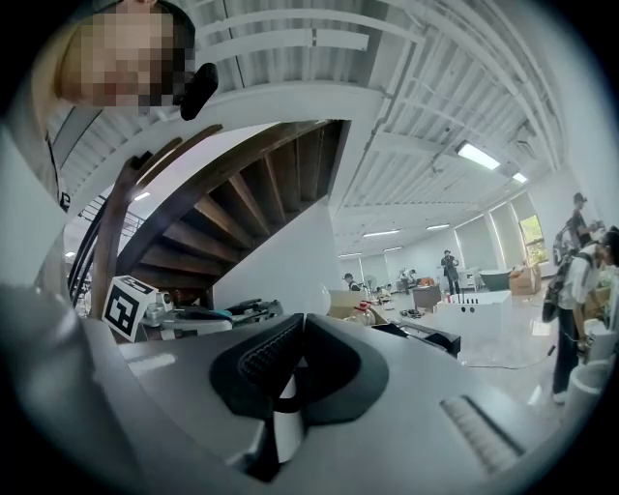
Q1. Could you estimate how far the spot at pixel (431, 262) is from the camera?
A1. 3.72 m

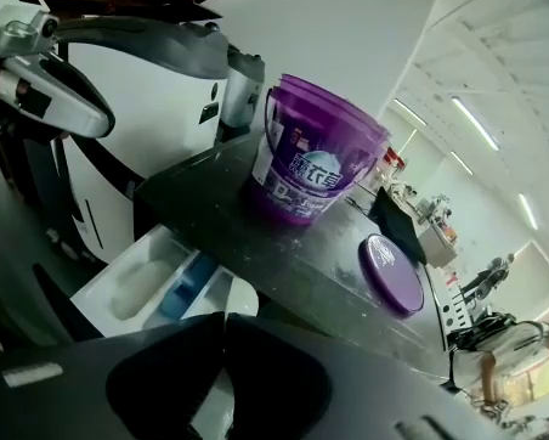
Q2. Could you estimate how far the spot at pixel (290, 314) is from the camera?
A2. 0.18 m

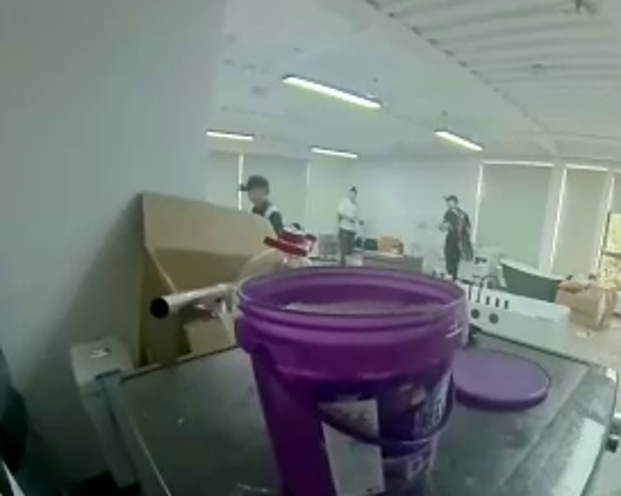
Q3. Could you estimate how far the spot at pixel (187, 78) is from the camera?
A3. 1.40 m

